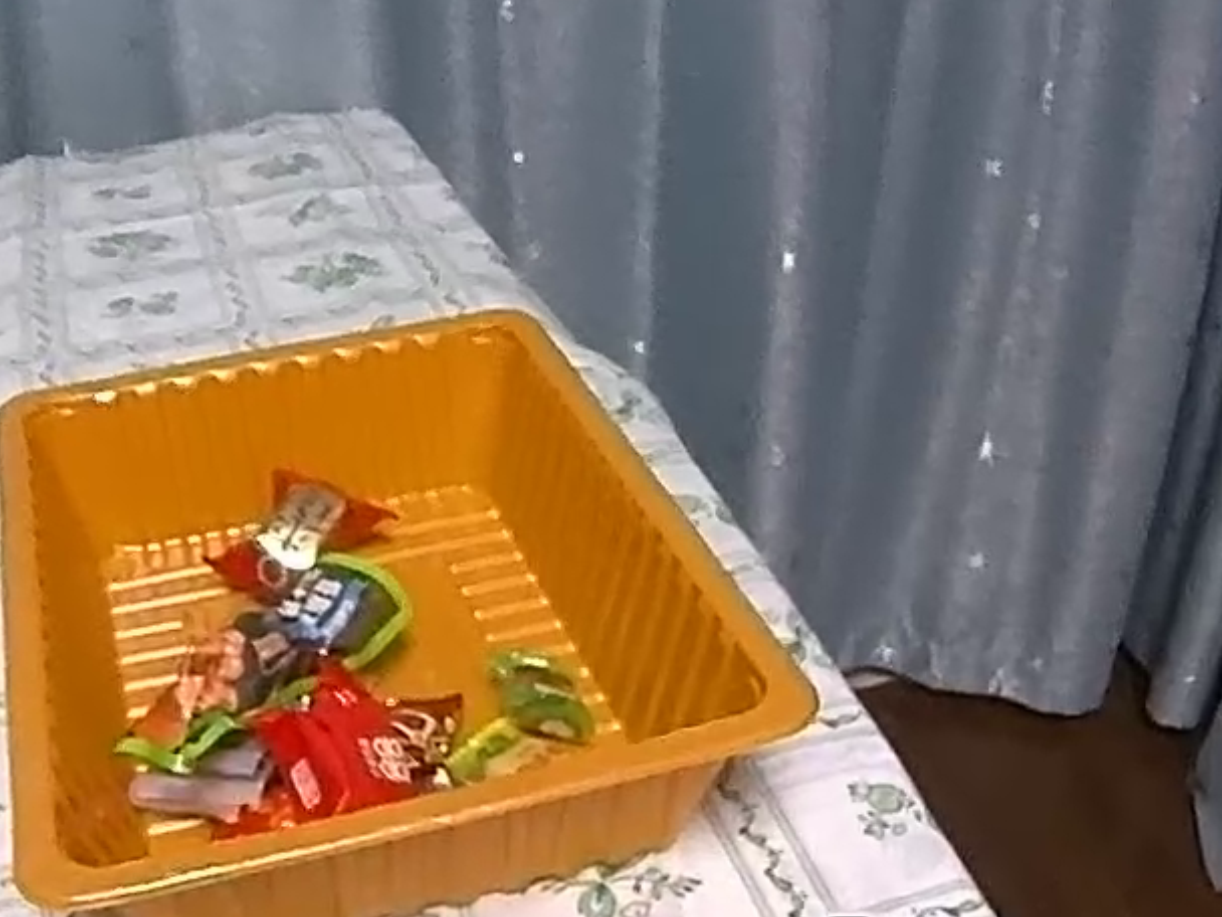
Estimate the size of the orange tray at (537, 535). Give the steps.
Actual span: about 21.4 cm
Edges: (6, 695), (718, 564)
Span in pixels = sqrt((718 - 6)^2 + (695 - 564)^2) = 724 px
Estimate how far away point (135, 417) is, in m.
0.573
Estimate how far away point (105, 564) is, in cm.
58.0
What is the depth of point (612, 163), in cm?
116.3
